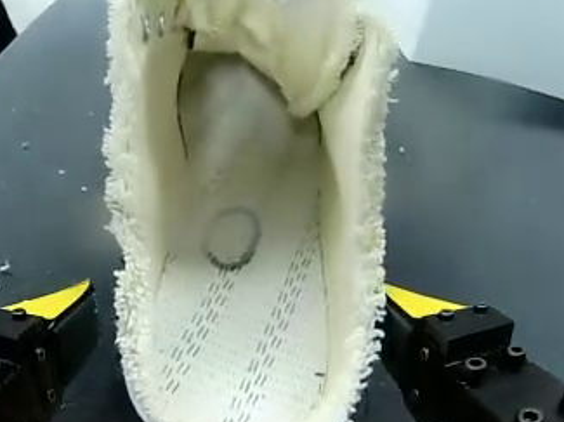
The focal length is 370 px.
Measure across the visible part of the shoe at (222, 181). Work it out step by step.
Physical size ~ 7.4 cm
Endpoints: (107, 179), (383, 186)
Apparent size = sqrt((383 - 107)**2 + (186 - 179)**2) = 276 px
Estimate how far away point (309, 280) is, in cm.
13.4
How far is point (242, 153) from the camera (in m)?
0.184
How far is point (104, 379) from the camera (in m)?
0.108
